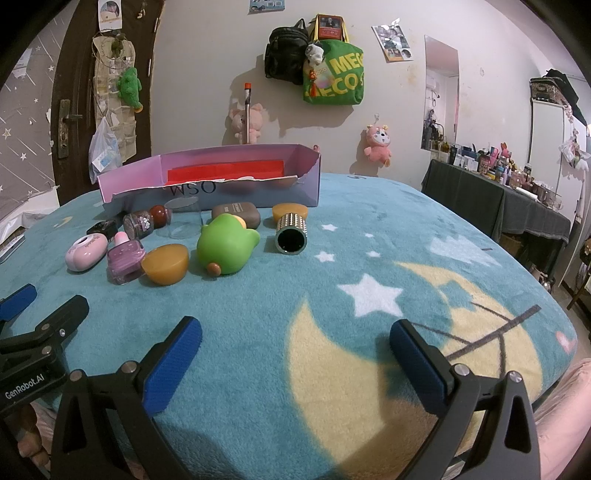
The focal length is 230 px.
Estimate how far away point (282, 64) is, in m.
0.834
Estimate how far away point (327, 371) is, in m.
0.093
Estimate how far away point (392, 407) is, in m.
0.075
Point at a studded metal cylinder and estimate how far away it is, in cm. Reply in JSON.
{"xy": [290, 234], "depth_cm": 18.8}
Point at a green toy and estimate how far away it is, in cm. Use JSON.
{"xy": [226, 244], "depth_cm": 14.6}
